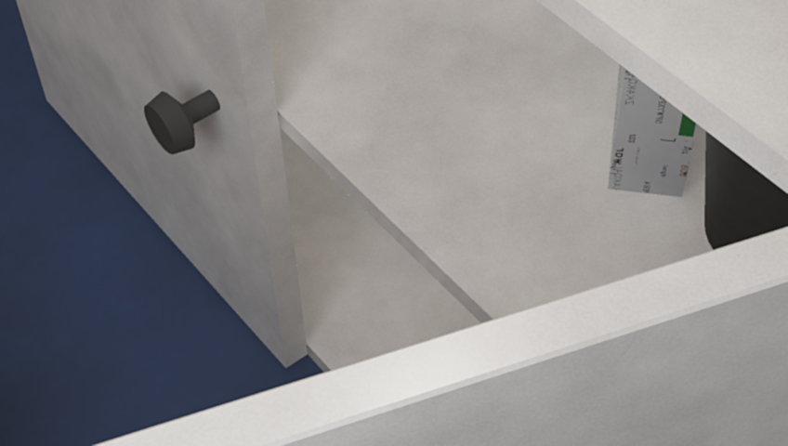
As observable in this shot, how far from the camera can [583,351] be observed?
1.004 feet

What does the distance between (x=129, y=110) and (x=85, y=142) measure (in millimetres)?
120

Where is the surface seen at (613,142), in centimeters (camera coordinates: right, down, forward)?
(8.7, -3.2, 55.2)

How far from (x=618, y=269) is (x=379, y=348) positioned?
21.7 centimetres

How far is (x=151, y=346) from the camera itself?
0.742m

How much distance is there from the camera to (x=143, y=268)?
77.5cm

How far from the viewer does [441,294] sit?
2.450 feet

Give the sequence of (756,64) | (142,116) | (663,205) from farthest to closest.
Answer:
(142,116) > (663,205) > (756,64)

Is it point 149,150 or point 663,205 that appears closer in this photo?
point 663,205

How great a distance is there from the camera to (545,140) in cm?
57.9

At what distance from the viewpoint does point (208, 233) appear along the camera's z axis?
28.22 inches

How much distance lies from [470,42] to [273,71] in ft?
0.289

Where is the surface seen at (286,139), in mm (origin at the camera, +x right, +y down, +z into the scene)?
(-63, -49, 820)

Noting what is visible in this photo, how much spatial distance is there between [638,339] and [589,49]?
1.051 ft

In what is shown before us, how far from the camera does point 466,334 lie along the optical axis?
1.005 ft

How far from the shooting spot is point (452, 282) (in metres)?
0.536

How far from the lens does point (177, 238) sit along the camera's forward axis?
2.528ft

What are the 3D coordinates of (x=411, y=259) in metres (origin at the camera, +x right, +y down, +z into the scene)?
(0.009, 0.020, 0.762)

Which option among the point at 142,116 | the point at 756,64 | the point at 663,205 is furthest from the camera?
the point at 142,116

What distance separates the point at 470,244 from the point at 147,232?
0.981 feet

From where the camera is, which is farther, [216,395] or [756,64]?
[216,395]

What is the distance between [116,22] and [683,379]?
1.337 feet

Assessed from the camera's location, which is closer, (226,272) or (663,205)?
(663,205)
